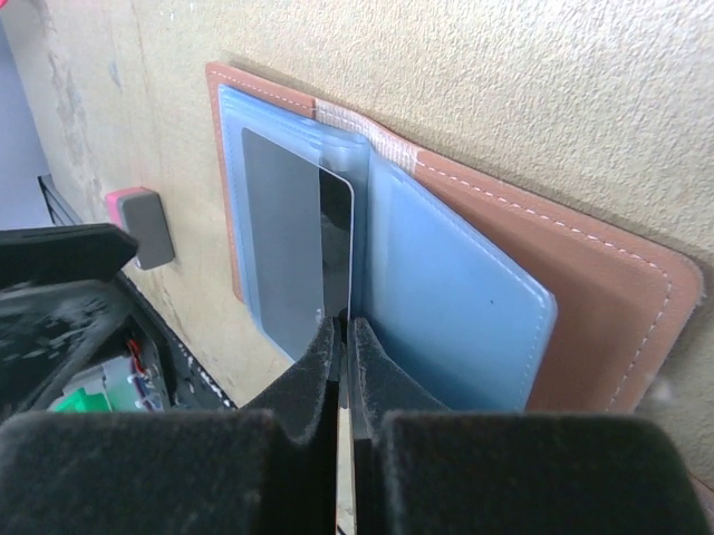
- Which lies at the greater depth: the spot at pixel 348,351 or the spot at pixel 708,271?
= spot at pixel 348,351
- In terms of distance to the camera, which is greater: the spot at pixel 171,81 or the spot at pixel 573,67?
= spot at pixel 171,81
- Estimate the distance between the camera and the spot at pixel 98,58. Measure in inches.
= 11.0
